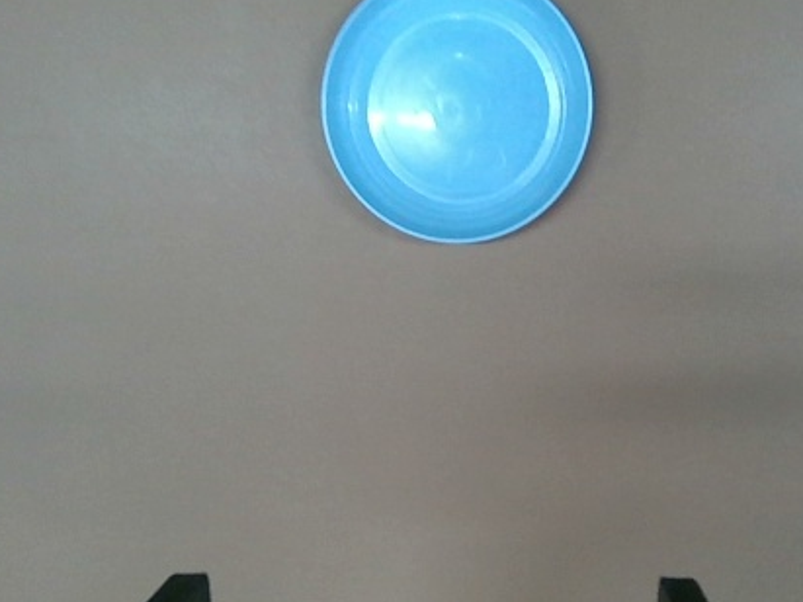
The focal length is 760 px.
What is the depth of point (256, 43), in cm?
57.3
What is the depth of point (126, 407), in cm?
63.0
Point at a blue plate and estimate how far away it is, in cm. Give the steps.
Pixel: (456, 81)
Edge pixels: (323, 102), (591, 102)
Apparent size = 591 - 323 = 268 px
Actual size: about 19.8 cm
Distance = focal length * actual size / apparent size = 760 * 19.8 / 268 = 56.1 cm
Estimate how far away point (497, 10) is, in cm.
55.5
